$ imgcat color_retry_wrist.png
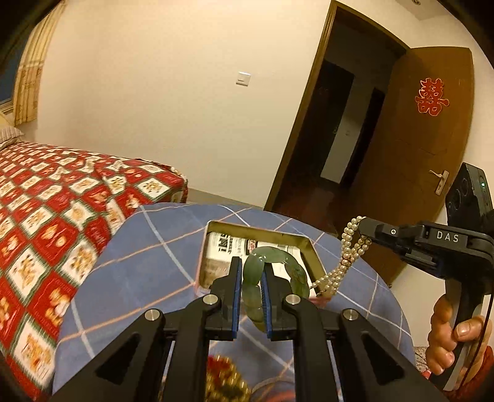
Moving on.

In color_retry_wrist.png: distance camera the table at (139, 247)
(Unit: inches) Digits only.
10.6
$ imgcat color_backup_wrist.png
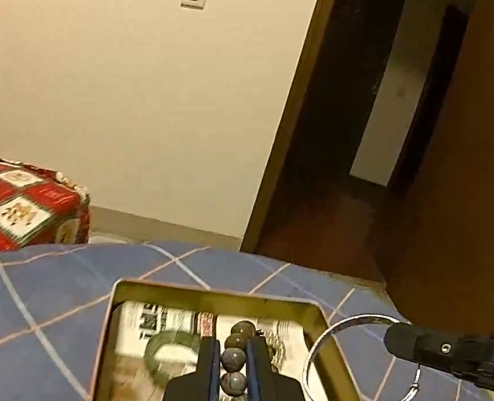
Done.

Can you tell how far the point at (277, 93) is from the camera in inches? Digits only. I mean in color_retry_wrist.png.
44.8
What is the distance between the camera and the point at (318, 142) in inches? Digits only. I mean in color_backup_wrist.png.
121.5
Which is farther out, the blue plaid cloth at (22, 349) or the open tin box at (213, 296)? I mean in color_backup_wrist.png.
open tin box
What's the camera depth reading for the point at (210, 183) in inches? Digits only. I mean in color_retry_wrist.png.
59.2
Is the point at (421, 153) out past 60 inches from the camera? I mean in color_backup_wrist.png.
Yes
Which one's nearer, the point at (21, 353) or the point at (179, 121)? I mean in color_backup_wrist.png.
point at (21, 353)
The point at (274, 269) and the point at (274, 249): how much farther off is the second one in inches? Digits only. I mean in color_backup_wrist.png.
53.0
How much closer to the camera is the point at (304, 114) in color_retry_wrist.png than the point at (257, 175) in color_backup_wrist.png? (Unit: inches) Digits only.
10.8
